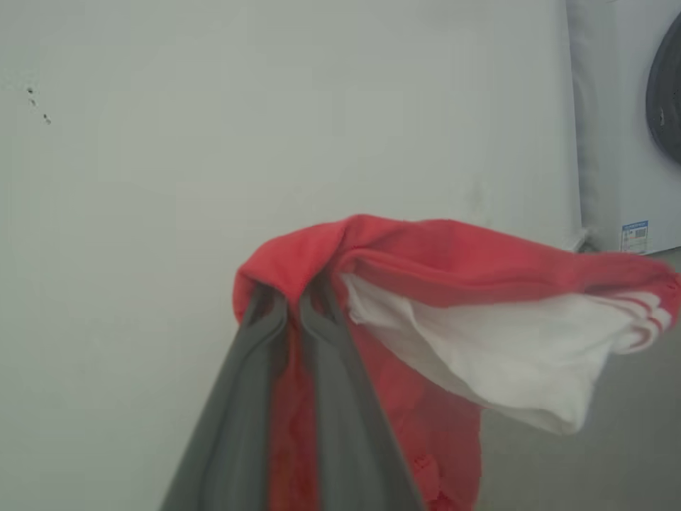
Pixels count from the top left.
Which one's further back, the spot at (250, 151) or the spot at (130, 188)?
Answer: The spot at (250, 151)
what depth is the plain white wall at pixel (142, 213) at
Answer: 44.7 cm
Looking at this photo, is the spot at (63, 201) or the spot at (282, 72) farther from where the picture was taken?
Answer: The spot at (282, 72)
What's the depth to the spot at (146, 106)?
Answer: 41.8 cm
Judge whether the spot at (211, 183) lies more than 80 cm away from the camera. Write 1 for yes and 0 for no.
Answer: 0
Distance of the spot at (170, 78) from the lens?
Answer: 42.4 cm
